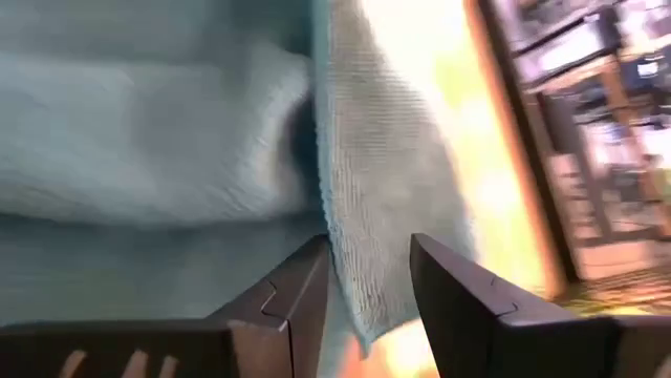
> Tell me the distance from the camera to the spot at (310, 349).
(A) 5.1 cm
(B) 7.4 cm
B
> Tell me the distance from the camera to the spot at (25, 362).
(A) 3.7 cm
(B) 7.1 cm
A
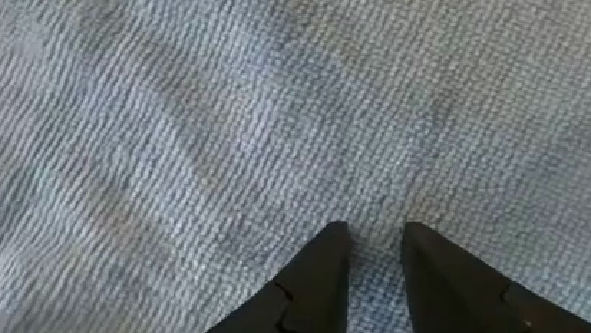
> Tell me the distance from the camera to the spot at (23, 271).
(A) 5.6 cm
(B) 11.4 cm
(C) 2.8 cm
B
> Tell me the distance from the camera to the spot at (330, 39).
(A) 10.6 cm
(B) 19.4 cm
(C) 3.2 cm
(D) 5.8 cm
A
